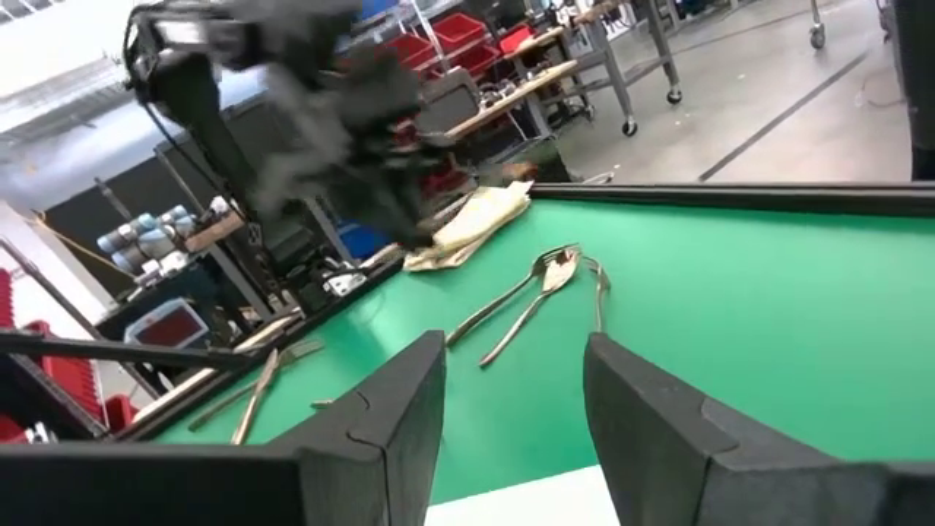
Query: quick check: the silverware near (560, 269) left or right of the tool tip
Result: right
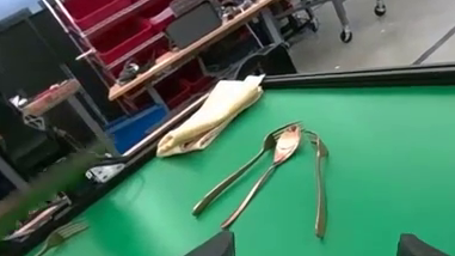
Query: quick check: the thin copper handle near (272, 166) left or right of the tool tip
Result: left
